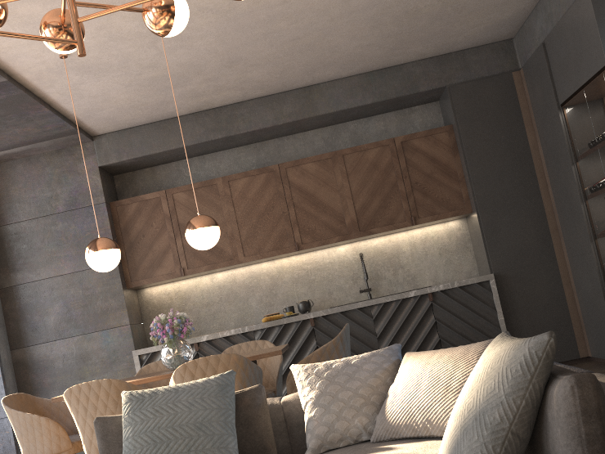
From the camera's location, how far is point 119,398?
12.9 feet

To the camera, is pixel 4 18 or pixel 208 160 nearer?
pixel 4 18

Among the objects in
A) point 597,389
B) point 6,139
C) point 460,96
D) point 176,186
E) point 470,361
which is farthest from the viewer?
point 176,186

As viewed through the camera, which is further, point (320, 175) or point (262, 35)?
point (320, 175)

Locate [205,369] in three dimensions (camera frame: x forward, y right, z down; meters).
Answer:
(3.93, -0.53, 0.78)

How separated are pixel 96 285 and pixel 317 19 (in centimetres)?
324

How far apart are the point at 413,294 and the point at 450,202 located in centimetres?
99

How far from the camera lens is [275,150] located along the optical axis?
7.39 metres

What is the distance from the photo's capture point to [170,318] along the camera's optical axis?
4744 mm

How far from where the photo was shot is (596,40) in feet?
17.1

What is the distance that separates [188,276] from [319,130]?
1.98 metres

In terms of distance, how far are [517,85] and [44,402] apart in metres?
4.95

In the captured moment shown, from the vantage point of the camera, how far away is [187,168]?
7.40 meters

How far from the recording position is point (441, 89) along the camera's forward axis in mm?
6999

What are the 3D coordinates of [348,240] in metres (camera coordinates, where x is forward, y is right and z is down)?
(6.91, 0.44, 0.13)

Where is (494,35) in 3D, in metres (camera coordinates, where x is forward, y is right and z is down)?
(6.75, 1.73, -1.73)

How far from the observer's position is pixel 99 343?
6.74 meters

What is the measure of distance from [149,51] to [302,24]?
1146 millimetres

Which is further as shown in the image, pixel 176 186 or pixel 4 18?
pixel 176 186

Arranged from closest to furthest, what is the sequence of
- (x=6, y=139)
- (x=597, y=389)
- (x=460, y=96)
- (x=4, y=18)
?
(x=597, y=389) → (x=4, y=18) → (x=6, y=139) → (x=460, y=96)

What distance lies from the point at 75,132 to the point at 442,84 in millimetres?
3428

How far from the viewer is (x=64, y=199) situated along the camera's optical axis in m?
6.91

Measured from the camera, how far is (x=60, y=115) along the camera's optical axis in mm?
6143
